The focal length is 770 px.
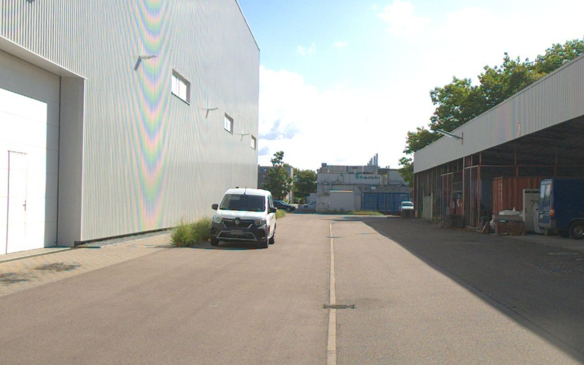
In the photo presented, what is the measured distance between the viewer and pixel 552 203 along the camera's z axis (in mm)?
29494

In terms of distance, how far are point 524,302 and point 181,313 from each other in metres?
5.04

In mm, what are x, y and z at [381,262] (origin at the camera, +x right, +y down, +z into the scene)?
(2283, 1942, 19518)

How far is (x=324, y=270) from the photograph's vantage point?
17692mm

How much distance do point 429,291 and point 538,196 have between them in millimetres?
22958

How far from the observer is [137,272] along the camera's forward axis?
15634 mm

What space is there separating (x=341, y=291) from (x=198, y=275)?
3274mm

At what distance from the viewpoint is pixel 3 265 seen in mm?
15790

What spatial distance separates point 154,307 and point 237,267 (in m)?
6.65

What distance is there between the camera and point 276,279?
15.3m

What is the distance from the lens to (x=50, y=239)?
20.9m

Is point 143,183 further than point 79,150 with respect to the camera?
Yes

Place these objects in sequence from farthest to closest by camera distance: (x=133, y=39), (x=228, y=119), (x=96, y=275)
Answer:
(x=228, y=119)
(x=133, y=39)
(x=96, y=275)

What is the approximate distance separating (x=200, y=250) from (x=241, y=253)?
122 centimetres

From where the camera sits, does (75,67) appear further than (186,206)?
No

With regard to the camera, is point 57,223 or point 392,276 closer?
point 392,276

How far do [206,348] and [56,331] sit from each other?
1834 mm

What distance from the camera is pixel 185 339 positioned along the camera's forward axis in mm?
8620

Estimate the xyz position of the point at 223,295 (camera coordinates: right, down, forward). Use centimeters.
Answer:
(-112, 175, 1267)

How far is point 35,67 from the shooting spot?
1969cm

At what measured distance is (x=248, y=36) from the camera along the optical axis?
2405 inches

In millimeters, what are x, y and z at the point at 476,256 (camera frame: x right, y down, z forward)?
(5074, 1933, 20891)

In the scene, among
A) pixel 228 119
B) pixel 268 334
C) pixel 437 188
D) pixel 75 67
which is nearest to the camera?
pixel 268 334
